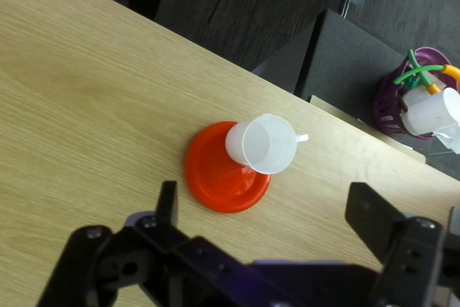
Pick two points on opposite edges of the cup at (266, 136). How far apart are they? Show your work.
Real size ≈ 7.6 cm
Edges: (247, 166), (280, 117)
Apparent size = √((280 - 247)² + (166 - 117)²) = 59 px
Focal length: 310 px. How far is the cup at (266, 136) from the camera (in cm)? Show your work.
Distance = focal length × real size / apparent size = 310 × 7.6 / 59 = 39.9 cm
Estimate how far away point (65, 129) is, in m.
0.400
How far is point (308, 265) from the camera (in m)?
0.097
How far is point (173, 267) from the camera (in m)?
0.094
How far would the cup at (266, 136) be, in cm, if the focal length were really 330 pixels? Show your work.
Distance = focal length × real size / apparent size = 330 × 7.6 / 59 = 42.5 cm
